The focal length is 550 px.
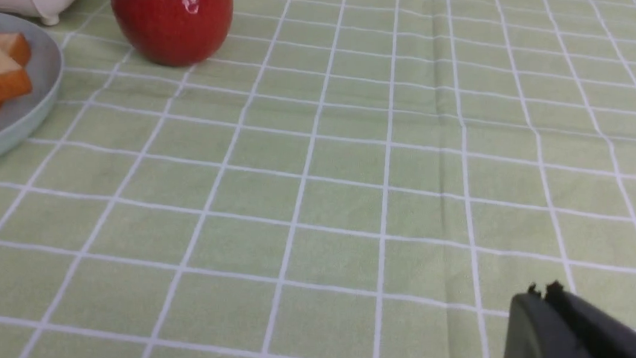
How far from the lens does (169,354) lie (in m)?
0.23

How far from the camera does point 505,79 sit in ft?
1.32

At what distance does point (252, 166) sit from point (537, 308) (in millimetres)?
236

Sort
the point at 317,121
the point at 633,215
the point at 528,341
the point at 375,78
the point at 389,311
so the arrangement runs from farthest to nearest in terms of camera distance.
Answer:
the point at 375,78, the point at 317,121, the point at 633,215, the point at 389,311, the point at 528,341

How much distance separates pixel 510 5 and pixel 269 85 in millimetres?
252

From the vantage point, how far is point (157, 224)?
0.28 m

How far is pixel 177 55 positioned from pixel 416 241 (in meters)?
0.21

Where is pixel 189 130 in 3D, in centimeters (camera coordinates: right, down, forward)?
(-7.9, -3.0, 34.0)

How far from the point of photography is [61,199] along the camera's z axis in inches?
11.48

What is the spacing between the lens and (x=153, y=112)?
13.86 inches

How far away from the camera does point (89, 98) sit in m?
0.36

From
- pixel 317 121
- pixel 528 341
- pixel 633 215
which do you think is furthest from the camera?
pixel 317 121

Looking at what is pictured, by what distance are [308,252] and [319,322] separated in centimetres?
4.1

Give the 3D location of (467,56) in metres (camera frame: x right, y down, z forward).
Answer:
(0.116, -0.095, 0.427)

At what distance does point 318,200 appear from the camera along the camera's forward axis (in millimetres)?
301

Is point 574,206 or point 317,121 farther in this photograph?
point 317,121

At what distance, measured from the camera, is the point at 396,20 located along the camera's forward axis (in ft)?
1.53

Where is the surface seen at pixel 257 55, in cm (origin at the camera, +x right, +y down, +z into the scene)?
(-4.5, -9.2, 41.4)

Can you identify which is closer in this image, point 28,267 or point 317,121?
point 28,267

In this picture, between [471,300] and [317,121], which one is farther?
[317,121]

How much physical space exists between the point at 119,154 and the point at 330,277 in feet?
0.48

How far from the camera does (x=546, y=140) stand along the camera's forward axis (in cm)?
35.0

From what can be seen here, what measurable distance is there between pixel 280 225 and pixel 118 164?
0.10 metres
